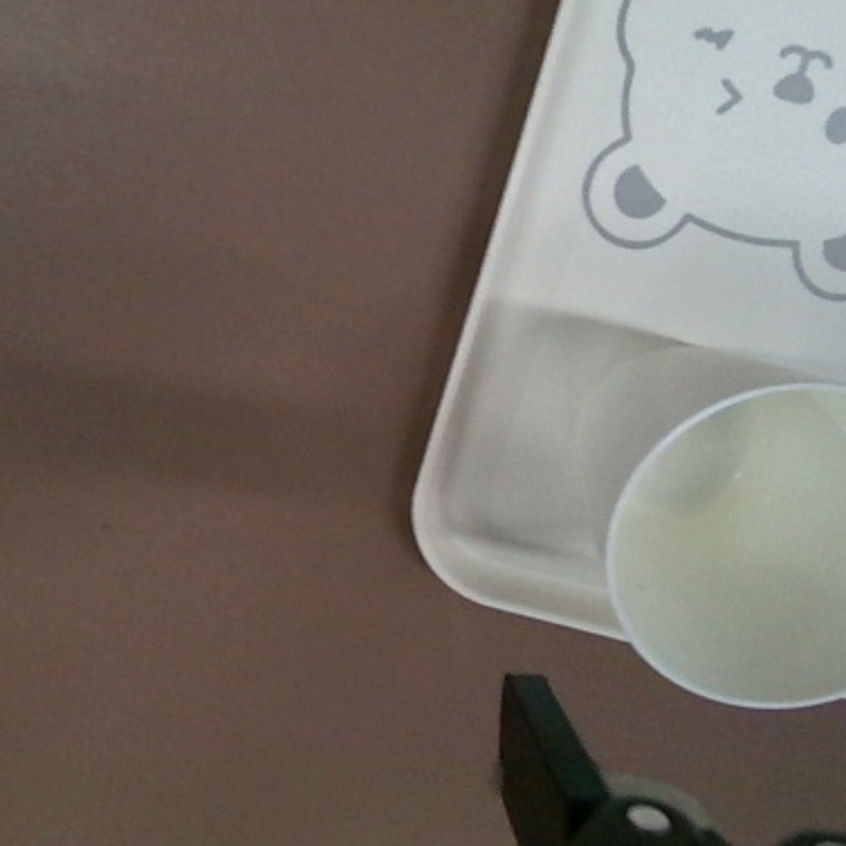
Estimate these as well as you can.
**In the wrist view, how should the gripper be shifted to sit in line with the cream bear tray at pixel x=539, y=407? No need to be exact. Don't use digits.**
Eighty-four millimetres to the right, then forty-eight millimetres up.

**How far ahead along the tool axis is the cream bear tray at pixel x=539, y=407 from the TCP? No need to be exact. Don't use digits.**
One hundred seven millimetres.

